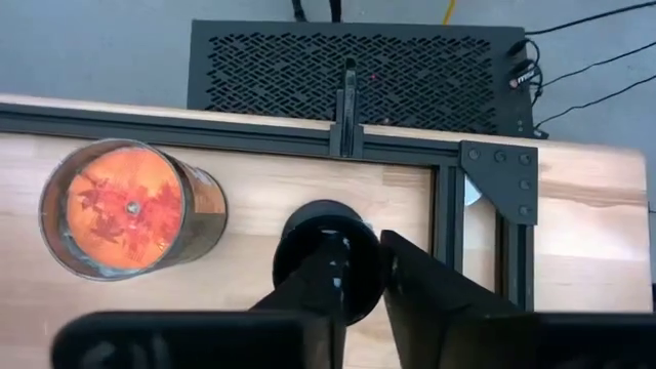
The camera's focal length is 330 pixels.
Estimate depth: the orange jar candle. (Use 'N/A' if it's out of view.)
About 16.9 cm
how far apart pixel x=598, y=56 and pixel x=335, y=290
About 119.1 cm
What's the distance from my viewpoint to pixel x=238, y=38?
About 53.9 cm
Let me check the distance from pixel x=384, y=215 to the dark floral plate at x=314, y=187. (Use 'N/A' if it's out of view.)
N/A
